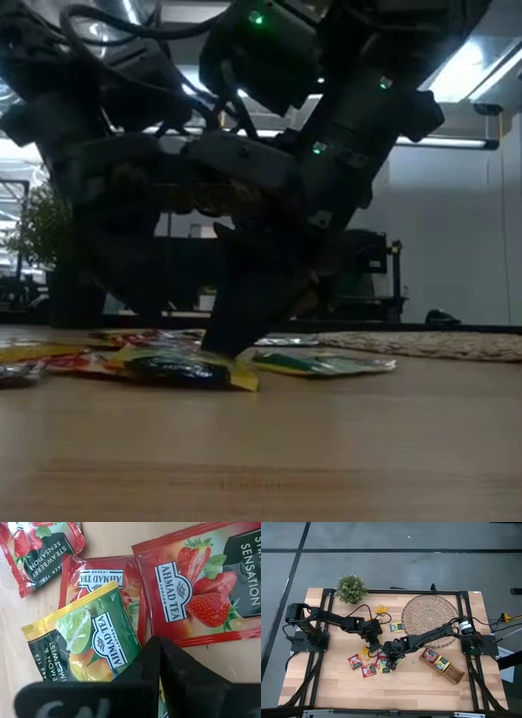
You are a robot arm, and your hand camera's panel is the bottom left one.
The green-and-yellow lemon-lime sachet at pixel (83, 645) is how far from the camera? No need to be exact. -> 103 mm.
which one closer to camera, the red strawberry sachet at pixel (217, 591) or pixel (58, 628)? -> The red strawberry sachet at pixel (217, 591).
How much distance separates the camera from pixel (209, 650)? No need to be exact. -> 92 mm.
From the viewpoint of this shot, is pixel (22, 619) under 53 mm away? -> No.
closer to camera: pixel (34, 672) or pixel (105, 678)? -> Pixel (105, 678).
